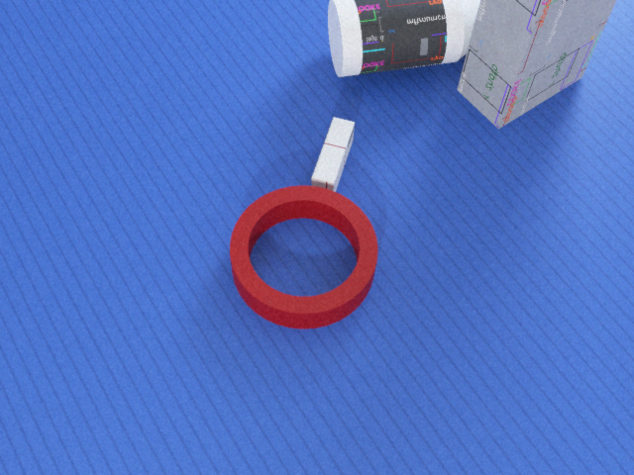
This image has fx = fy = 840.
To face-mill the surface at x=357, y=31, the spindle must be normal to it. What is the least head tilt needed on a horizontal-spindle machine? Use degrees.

53°

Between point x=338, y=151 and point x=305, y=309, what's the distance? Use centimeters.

13.0 cm

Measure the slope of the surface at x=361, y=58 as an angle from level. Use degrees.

79°

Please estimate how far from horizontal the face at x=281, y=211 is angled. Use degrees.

90°

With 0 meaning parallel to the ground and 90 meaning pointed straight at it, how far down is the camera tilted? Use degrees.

59°

